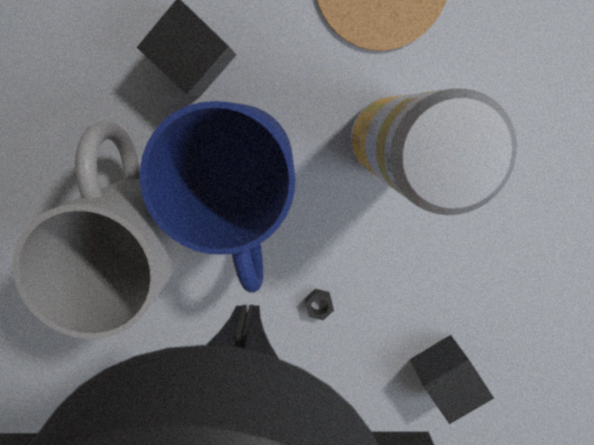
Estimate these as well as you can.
Find which of the cube near (451,379) and the block near (186,49) lies farther from the camera.
[1] the block
[2] the cube
Answer:
2
Figure out whether the mug near (220,181) or the can near (438,147) is nearer the camera.
[1] the mug
[2] the can
Answer:
2
Tell me how far it is between the surface at (359,212) and the cube near (451,379).
[1] 7.4 centimetres
[2] 13.3 centimetres
[3] 23.7 centimetres
[4] 4.2 centimetres
Answer:
2
What is the distance between the mug near (220,181) and the block near (186,49), measured point to point?
[1] 20.1 centimetres
[2] 9.2 centimetres
[3] 96.3 centimetres
[4] 44.0 centimetres
Answer:
2
please estimate depth for the surface at (136,32)
[1] 15.4 centimetres
[2] 59.2 centimetres
[3] 7.9 centimetres
[4] 30.2 centimetres
Answer:
4
What distance separates the can near (438,147) from the nut near (320,312)?
[1] 11.2 centimetres
[2] 18.6 centimetres
Answer:
2
camera to the surface at (346,228) distance pls
[1] 21.7 centimetres
[2] 33.6 centimetres
[3] 52.1 centimetres
Answer:
2
Work out how far the surface at (414,399) is from the surface at (136,32).
[1] 11.0 centimetres
[2] 23.2 centimetres
[3] 16.0 centimetres
[4] 33.6 centimetres
Answer:
4
